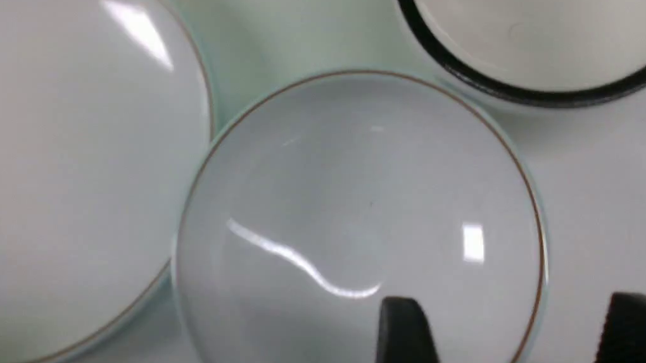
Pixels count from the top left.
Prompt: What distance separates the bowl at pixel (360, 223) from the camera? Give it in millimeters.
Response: About 249 mm.

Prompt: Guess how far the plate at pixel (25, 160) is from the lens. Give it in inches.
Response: About 10.2 in.

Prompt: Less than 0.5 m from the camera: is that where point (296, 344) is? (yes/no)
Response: Yes.

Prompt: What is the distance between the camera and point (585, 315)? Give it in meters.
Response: About 0.235 m.

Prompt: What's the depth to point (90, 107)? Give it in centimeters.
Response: About 26.1 cm.

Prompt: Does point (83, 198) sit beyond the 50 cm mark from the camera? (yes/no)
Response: No.

